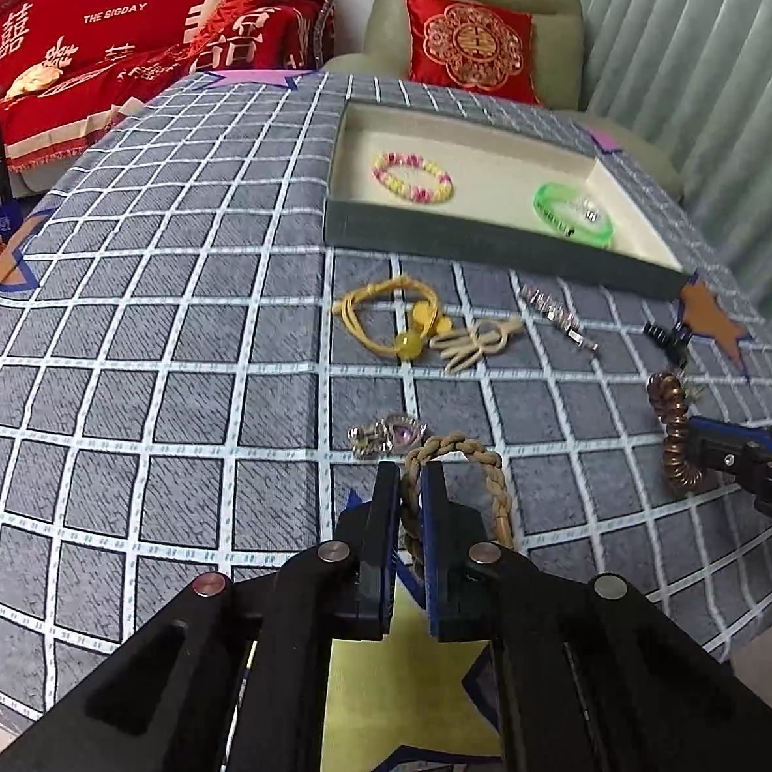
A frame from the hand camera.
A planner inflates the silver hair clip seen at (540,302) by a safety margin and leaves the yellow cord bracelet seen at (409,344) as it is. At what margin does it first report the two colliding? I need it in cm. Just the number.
7
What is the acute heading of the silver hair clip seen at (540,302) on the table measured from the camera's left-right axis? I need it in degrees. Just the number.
46
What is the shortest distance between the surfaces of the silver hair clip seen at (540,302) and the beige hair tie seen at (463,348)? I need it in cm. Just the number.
3
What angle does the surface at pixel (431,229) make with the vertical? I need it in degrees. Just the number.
2
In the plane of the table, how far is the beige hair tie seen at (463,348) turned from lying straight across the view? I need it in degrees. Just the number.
32
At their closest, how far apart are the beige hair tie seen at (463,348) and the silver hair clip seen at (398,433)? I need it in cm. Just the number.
3
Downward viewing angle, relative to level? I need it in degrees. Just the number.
56
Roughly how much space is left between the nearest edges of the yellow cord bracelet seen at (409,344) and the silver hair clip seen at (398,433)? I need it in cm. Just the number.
3
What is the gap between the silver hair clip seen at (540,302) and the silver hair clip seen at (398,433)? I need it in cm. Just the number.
11
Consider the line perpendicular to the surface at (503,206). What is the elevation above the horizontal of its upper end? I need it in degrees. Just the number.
90
